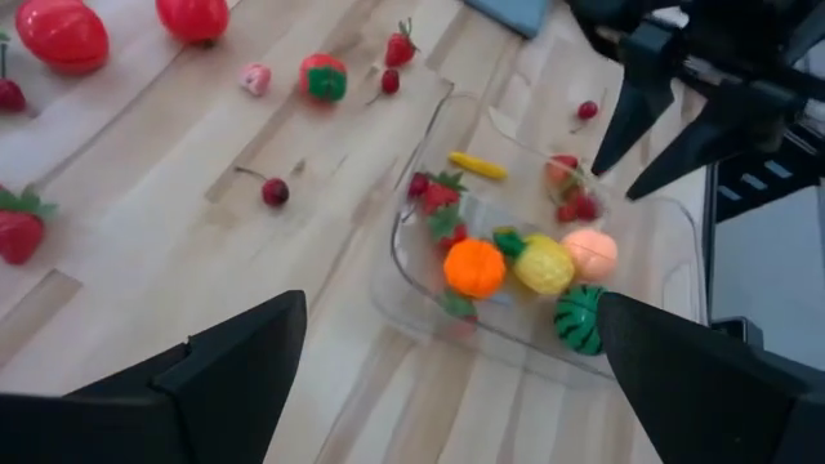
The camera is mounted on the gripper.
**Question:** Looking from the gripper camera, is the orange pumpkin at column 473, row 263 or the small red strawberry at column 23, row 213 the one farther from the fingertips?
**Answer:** small red strawberry

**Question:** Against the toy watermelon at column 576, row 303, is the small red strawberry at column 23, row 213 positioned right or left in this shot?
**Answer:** left

